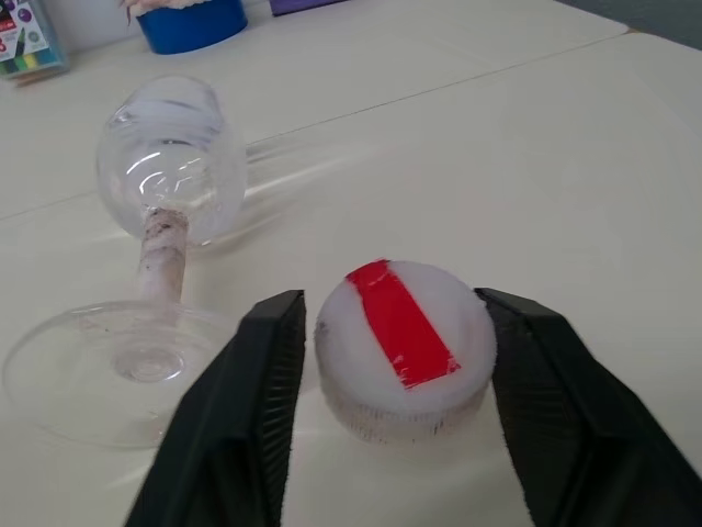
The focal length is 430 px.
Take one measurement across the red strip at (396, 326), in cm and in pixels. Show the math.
Real size ≈ 1.1 cm
Edge pixels: (378, 339), (420, 310)
Apparent size = √((420 - 378)² + (339 - 310)²) = 51 px
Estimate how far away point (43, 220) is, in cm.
27.4
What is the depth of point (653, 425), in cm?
6.2
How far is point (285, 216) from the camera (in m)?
0.226
